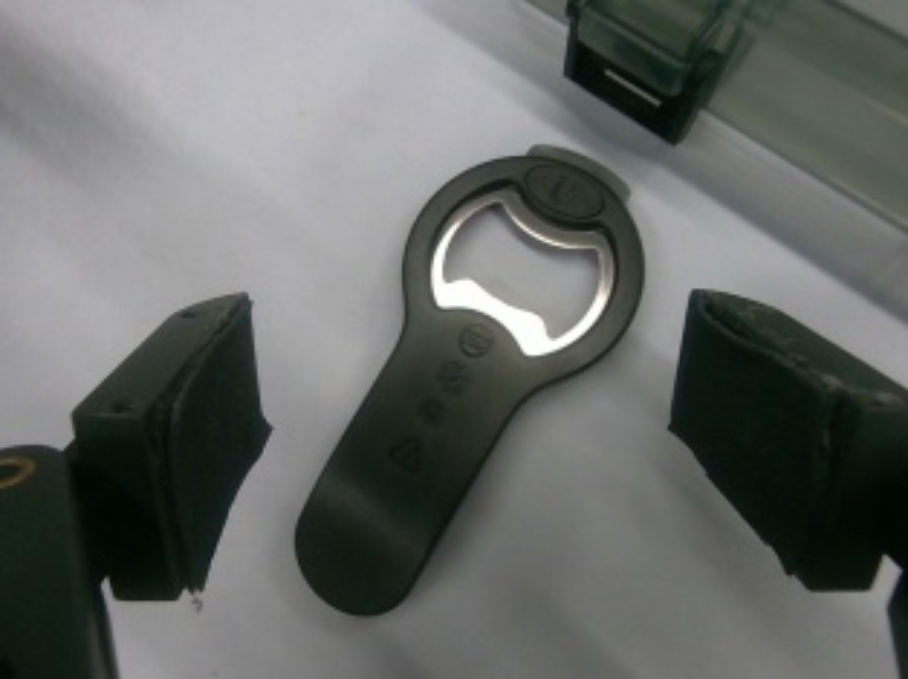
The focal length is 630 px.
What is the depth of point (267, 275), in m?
0.140
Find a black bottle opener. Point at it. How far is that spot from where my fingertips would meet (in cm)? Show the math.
Where the fingertips would meet: at (470, 383), depth ≈ 11.2 cm
Black bottle opener: at (475, 356), depth ≈ 11.8 cm
Forward = object depth − fingertip depth = 11.8 − 11.2 = 0.6 cm
Right of the fingertips ≈ 0.1 cm
Down from the fingertips ≈ -0.5 cm
Straight-line distance = √(forward² + right² + down²) = √(0.6² + 0.1² + (-0.5)²) = 0.8 cm
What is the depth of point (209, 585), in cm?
13.4
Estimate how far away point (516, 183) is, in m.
0.125
